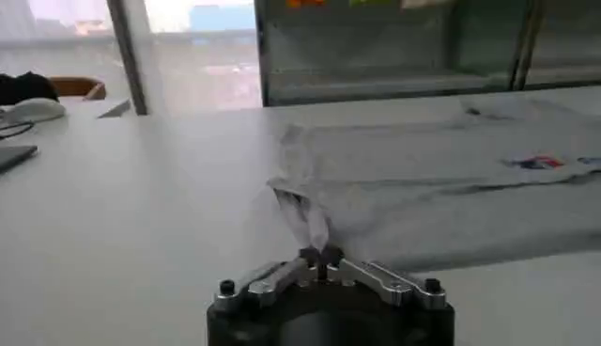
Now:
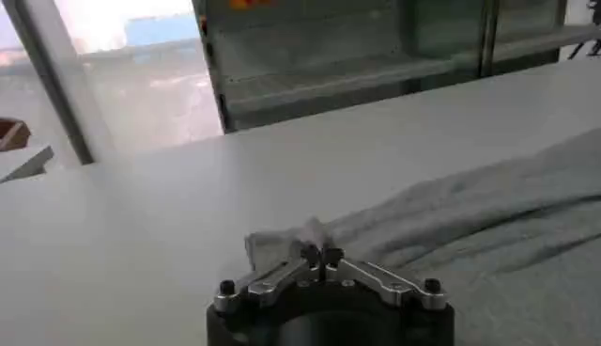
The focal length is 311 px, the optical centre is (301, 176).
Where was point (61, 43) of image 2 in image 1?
[140, 20]
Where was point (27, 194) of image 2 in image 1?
[116, 127]
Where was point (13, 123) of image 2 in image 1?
[95, 83]
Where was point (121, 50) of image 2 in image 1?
[184, 32]
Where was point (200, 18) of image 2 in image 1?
[258, 12]
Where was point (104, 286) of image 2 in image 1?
[169, 178]
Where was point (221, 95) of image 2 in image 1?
[266, 81]
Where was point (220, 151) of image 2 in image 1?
[256, 118]
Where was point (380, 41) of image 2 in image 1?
[422, 52]
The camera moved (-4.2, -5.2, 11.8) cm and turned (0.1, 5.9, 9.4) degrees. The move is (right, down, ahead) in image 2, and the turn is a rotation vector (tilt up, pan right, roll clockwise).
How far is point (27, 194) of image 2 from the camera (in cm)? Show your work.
Same point in image 1: (116, 127)
Lens distortion: small
Corrected for the turn = (116, 127) rotated by (-0.1, -5.9, -9.4) degrees = (64, 160)
Parallax in x = 64 − 27 = 37 px
Pixels from centre = 64 − 301 = -237 px
Depth = (focal length × move right − pixels from centre × move ahead) / parallax = (311 × (-4.2) − (-237) × 11.8) / 37 = (-1306.2 − (-2796.6)) / 37 = 1490.4 / 37 = 40.3 cm
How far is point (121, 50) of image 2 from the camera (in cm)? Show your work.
Same point in image 1: (184, 32)
Lens distortion: small
Corrected for the turn = (184, 32) rotated by (-0.1, -5.9, -9.4) degrees = (123, 50)
Parallax in x = 123 − 121 = 2 px, too small to triangulate
Estimated depth ≈ 139.5 cm
